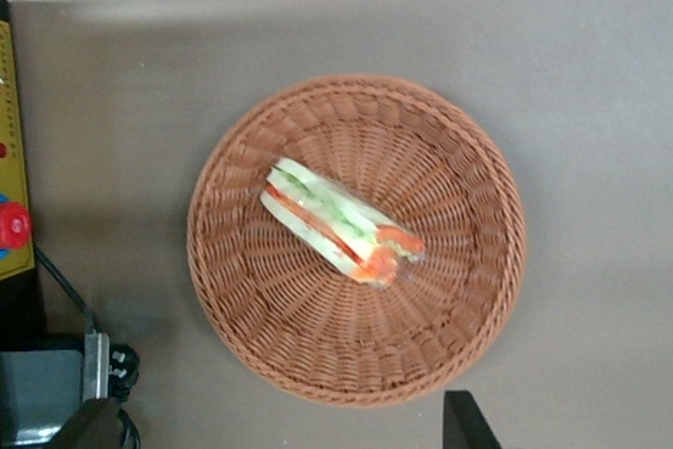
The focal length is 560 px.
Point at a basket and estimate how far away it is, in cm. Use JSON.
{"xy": [335, 340], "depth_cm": 53.6}
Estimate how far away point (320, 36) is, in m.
0.513
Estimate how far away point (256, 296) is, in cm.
53.0
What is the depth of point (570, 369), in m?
0.546
